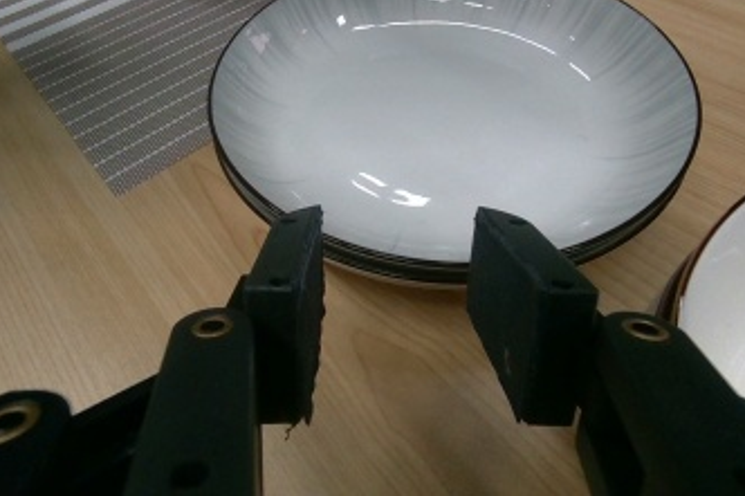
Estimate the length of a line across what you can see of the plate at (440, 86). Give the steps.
True size ≈ 16.7 cm
Opposite edges: (212, 121), (698, 121)
Size in the image = 698 − 212 = 486 px
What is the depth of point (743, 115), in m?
0.216
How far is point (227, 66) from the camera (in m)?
0.199
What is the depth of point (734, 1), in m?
0.269
